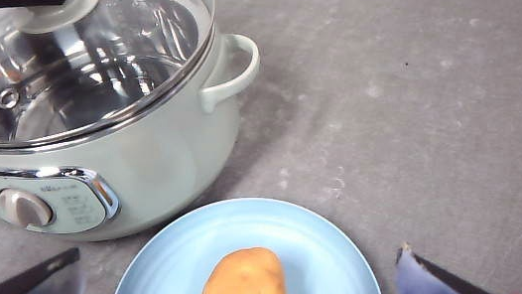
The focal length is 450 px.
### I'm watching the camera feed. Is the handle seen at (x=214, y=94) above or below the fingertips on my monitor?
above

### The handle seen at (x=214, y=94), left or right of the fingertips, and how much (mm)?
19 millimeters left

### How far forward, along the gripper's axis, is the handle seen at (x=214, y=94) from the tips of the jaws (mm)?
220 millimeters

